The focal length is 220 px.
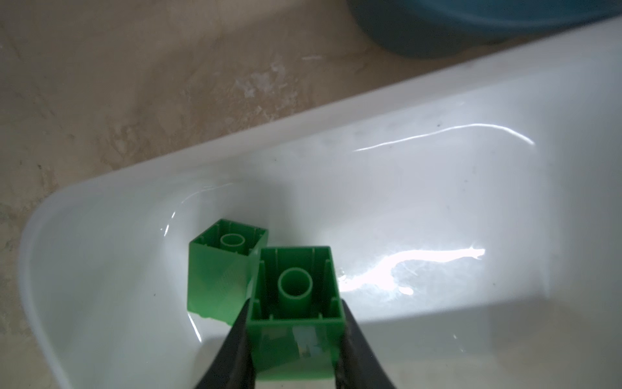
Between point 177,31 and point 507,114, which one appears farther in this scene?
point 177,31

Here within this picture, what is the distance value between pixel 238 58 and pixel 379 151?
0.090 meters

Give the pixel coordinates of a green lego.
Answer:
(295, 279)

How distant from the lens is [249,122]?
0.408 feet

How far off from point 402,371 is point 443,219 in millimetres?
94

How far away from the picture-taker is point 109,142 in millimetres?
142

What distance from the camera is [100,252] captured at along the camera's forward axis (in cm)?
10.4

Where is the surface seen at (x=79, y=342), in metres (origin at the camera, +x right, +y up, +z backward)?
(-0.100, -0.066, -0.099)

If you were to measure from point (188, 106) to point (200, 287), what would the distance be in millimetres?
95

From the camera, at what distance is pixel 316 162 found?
0.121 metres

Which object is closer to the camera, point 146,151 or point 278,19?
point 278,19

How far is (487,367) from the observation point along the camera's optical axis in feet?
0.416

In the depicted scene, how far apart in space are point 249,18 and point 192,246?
0.114 metres

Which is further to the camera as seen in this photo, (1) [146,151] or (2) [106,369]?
(1) [146,151]

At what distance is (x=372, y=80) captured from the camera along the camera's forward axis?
11.0 centimetres

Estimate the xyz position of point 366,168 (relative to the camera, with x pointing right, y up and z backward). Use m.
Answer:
(0.037, 0.010, -0.119)

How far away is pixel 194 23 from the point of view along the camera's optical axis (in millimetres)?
119

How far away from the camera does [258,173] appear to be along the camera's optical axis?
0.126 m
